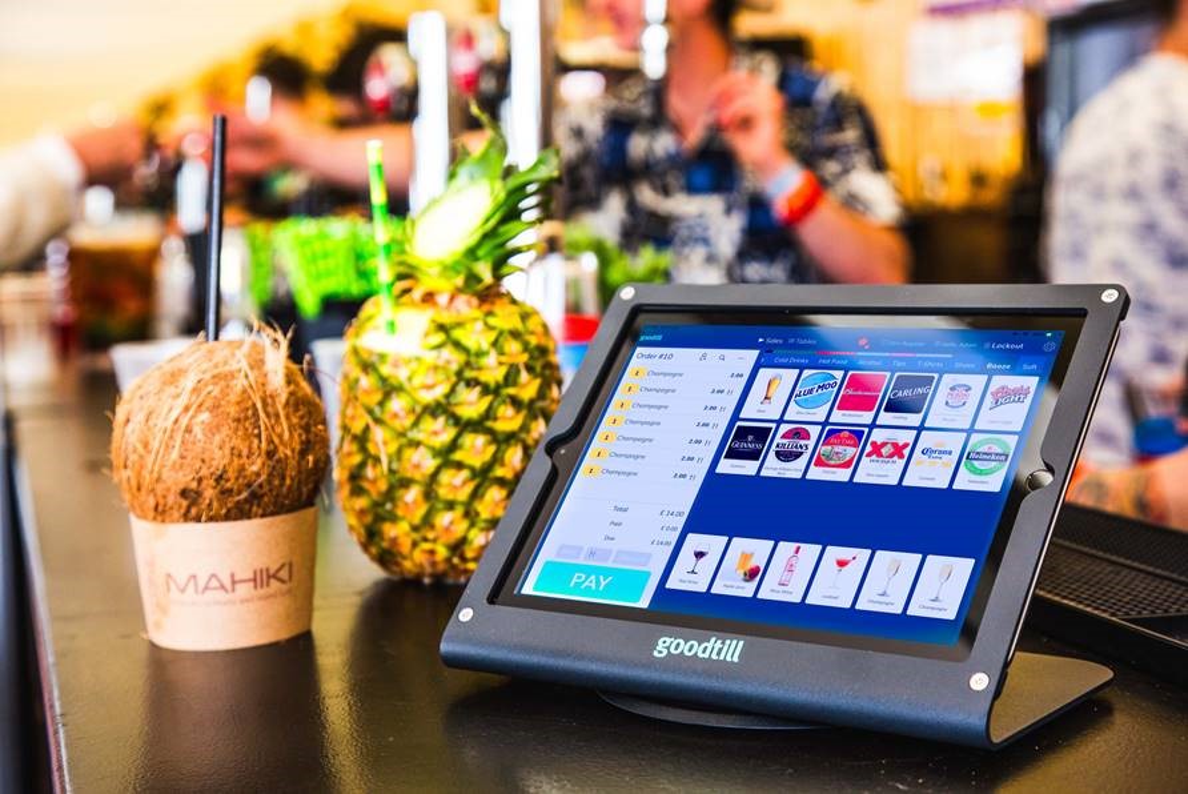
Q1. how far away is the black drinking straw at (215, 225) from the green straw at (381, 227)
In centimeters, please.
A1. 8.9 centimeters.

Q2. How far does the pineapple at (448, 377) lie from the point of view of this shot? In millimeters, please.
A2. 1126 millimeters.

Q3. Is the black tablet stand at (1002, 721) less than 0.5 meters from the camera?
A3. Nope.

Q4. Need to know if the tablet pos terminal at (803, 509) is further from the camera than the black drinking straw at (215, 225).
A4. Nope.

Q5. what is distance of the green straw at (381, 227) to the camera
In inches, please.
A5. 44.0 inches.

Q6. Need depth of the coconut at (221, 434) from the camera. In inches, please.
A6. 41.0 inches.

